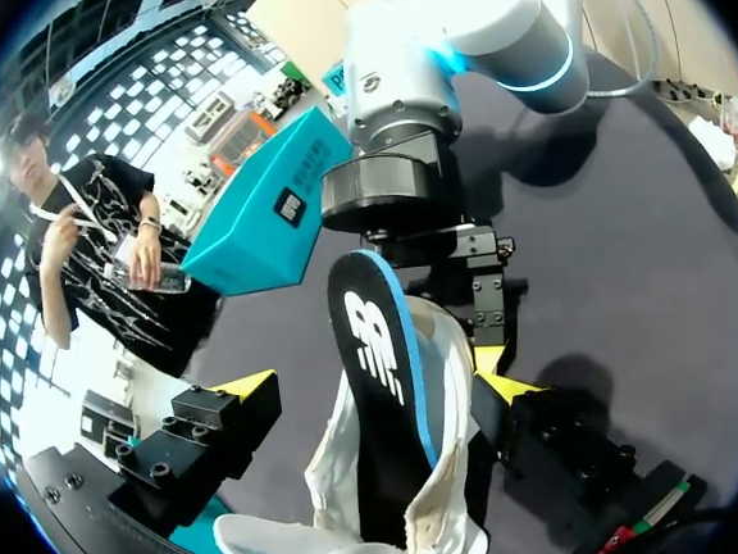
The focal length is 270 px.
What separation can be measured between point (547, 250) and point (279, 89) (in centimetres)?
815.0

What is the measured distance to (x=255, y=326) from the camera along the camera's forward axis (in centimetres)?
44.6

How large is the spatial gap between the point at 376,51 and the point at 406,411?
0.251m

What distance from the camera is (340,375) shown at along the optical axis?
28.7cm

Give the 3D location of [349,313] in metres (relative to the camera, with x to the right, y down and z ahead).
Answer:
(-0.010, 0.019, 0.141)

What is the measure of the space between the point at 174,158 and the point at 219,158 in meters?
5.190

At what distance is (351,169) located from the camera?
5.14 inches

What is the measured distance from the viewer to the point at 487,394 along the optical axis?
86 millimetres

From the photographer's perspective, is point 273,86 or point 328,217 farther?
point 273,86

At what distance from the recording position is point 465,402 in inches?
4.90

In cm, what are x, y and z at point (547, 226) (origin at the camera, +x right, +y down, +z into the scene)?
(17.6, -5.0, 22.3)

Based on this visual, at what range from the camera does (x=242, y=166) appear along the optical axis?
654mm

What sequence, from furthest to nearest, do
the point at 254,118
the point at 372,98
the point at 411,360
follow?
the point at 254,118, the point at 372,98, the point at 411,360

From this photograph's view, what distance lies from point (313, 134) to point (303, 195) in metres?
0.149

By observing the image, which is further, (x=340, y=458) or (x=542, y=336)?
(x=542, y=336)

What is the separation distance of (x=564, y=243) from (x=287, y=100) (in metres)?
8.005

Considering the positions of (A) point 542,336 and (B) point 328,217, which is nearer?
(B) point 328,217

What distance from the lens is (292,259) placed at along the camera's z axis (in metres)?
0.416

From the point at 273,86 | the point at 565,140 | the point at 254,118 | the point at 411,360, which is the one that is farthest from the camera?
the point at 273,86

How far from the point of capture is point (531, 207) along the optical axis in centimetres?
24.4

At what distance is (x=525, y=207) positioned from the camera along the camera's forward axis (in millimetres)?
247

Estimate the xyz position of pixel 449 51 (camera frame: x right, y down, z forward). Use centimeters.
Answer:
(6.6, -19.1, 16.3)

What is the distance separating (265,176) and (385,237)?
1.042ft
